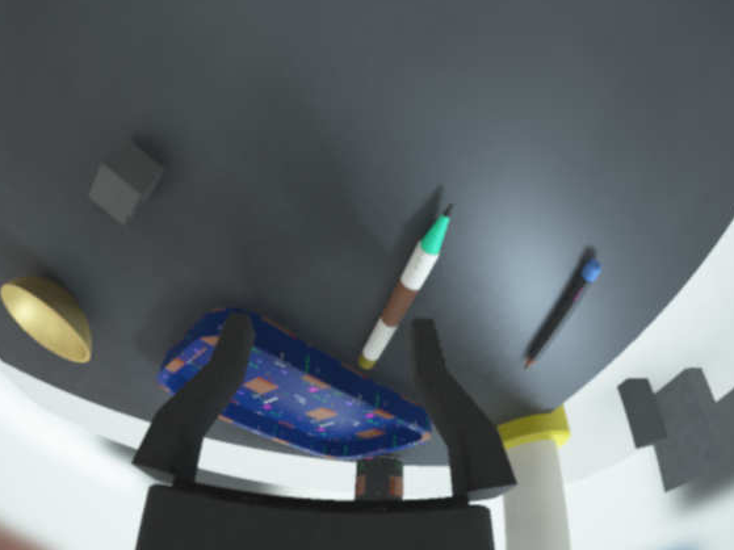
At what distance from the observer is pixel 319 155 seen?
108mm

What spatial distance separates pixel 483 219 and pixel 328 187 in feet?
0.19

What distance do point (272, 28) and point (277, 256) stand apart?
9.0 cm

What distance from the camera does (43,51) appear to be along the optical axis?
0.221 ft

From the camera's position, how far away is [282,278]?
5.89 inches

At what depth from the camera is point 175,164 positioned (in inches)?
4.29

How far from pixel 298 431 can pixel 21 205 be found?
0.27 meters

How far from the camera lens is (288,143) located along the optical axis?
105mm

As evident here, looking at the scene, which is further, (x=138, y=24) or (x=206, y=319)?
(x=206, y=319)

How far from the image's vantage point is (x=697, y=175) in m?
0.10

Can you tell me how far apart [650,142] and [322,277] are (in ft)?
0.49

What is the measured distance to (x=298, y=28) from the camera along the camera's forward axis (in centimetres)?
7.8

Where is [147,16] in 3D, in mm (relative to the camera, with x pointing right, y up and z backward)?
(-68, 82, -69)

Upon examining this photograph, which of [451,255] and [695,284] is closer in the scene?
[451,255]

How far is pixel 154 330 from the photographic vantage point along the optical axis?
0.19 m

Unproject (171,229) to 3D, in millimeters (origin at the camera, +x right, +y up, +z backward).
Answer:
(-85, 20, -130)

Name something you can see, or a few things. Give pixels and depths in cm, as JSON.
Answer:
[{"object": "block", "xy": [125, 181], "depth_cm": 9.3}, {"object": "pencil", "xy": [565, 310], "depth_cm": 15.1}, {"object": "bowl", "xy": [45, 319], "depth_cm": 17.4}, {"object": "pen", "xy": [406, 290], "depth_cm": 14.0}, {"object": "tray", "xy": [297, 401], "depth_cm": 23.4}]

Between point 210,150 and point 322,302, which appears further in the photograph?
point 322,302
